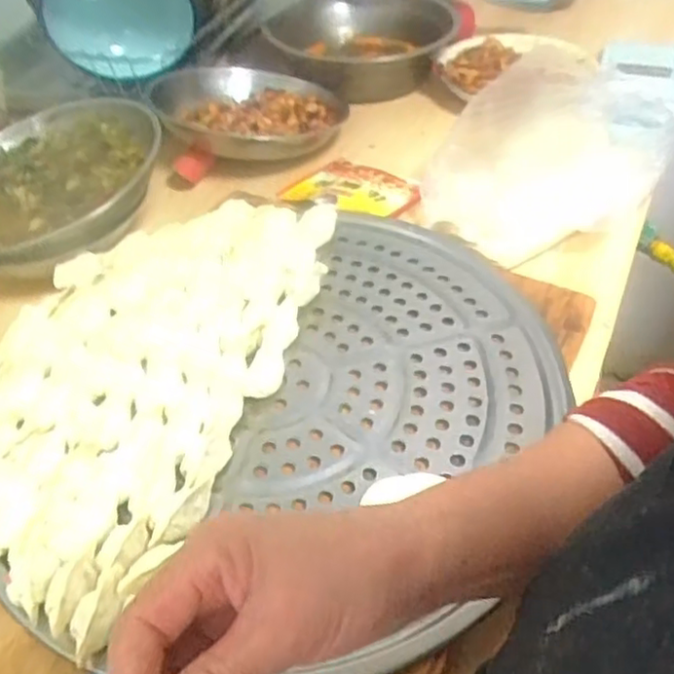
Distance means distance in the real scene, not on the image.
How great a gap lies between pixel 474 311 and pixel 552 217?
0.147m

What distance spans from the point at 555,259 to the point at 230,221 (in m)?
0.301

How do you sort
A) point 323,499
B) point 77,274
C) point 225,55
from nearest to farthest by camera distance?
point 323,499
point 77,274
point 225,55

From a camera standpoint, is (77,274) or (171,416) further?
(77,274)

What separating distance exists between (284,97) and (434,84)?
0.192m

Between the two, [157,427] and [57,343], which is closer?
[157,427]

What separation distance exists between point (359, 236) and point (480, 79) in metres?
0.399

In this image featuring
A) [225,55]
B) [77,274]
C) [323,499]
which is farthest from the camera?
[225,55]

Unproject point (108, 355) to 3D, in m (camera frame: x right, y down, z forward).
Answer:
(-0.169, 0.013, 0.515)

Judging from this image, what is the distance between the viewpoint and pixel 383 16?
1061mm

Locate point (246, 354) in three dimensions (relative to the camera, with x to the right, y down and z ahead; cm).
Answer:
(-6.8, 1.3, 52.3)

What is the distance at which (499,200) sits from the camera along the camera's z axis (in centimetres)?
65.3

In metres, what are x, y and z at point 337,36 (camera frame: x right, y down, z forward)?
(0.001, -0.440, 1.018)

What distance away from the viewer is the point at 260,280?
56.6 centimetres

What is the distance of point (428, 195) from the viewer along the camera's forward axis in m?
0.693

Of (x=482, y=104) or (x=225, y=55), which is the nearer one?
(x=482, y=104)

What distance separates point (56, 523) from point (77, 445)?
0.203ft

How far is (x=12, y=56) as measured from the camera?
913 mm

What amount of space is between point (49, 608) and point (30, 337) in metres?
0.218

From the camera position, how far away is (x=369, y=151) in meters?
0.820

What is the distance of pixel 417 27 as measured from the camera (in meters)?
1.048

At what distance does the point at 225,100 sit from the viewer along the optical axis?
0.861m

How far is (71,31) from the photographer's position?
0.869 metres
